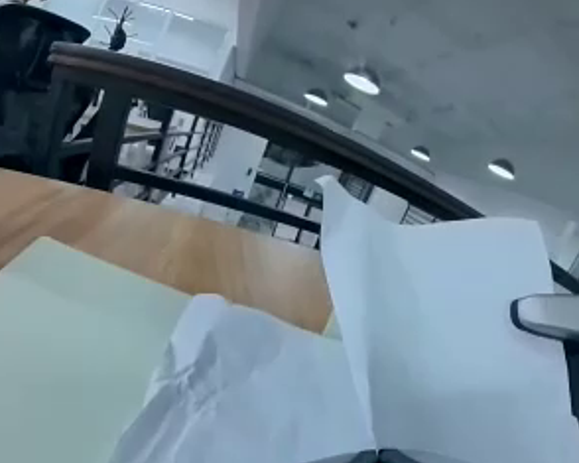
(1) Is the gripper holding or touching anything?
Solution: It seems to be touching or right up against a white sheet, though a firm grip isn't clear to see.
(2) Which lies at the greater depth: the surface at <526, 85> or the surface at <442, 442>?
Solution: The surface at <526, 85>
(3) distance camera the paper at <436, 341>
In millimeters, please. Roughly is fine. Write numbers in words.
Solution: One hundred fifty-two millimetres
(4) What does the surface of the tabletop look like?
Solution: It has a light brown wood-grain look.
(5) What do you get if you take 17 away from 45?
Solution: 28
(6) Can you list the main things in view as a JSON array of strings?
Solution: ["white sheets", "pale green sheet", "wooden tabletop", "dark railing", "ceiling lights", "gripper parts"]
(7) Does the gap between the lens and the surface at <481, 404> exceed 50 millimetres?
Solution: Yes
